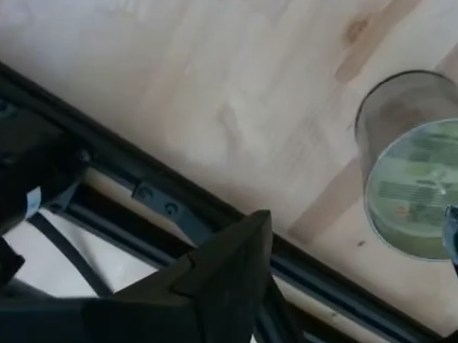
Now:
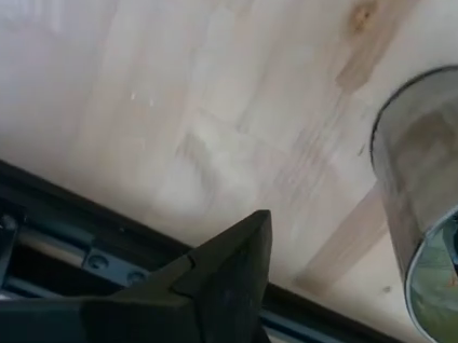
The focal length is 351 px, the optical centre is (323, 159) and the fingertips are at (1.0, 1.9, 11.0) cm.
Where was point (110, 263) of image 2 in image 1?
[154, 195]
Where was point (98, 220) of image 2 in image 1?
[148, 163]
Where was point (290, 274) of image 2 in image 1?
[286, 225]
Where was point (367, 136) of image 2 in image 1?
[354, 116]
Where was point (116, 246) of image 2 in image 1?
[159, 183]
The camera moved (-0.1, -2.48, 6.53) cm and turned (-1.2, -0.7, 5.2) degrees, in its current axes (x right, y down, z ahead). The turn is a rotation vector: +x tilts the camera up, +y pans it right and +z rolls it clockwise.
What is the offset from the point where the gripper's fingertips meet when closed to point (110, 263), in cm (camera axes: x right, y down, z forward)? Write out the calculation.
Same point in image 1: (154, 195)
Lens distortion: small
With the camera's turn undone = (154, 195) rotated by (1.2, 0.7, -5.2) degrees = (163, 202)
Shift in y = 202 - 263 = -61 px
Pixels from centre = 202 - 159 = 43 px
Depth = (focal length · move down - pixels from centre · move ahead) / shift = (351 · (-2.48) - 43 · 6.53) / (-61) = (-870.48 - 280.79) / (-61) = -1151.27 / (-61) = 18.9 cm
Right of the camera ≈ -11.6 cm
Down from the camera ≈ 5.7 cm
From the fingertips = (right, down, depth) - fingertips = (-11.6, 5.7, 18.9) - (1.0, 1.9, 11.0) = (-12.6, 3.8, 7.9) cm
Between the fingers? no
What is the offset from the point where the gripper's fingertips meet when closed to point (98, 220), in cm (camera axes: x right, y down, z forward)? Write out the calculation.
Same point in image 1: (148, 163)
Lens distortion: small
With the camera's turn undone = (148, 163) rotated by (1.2, 0.7, -5.2) degrees = (154, 171)
Shift in x = 154 - 98 = 56 px
Pixels from centre = 154 - 323 = -169 px
Depth = (focal length · move right - pixels from centre · move ahead) / shift = (351 · (-0.1) - (-169) · 6.53) / 56 = (-35.1 - (-1103.57)) / 56 = 1068.47 / 56 = 19.1 cm
Right of the camera = (x - centre x) · depth / focal length = (98 - 323) · 19.1 / 351 = -12.2 cm
Down from the camera = (y - centre y) · depth / focal length = (220 - 159) · 19.1 / 351 = 3.3 cm
From the fingertips = (right, down, depth) - fingertips = (-12.2, 3.3, 19.1) - (1.0, 1.9, 11.0) = (-13.2, 1.4, 8.1) cm
Between the fingers? no
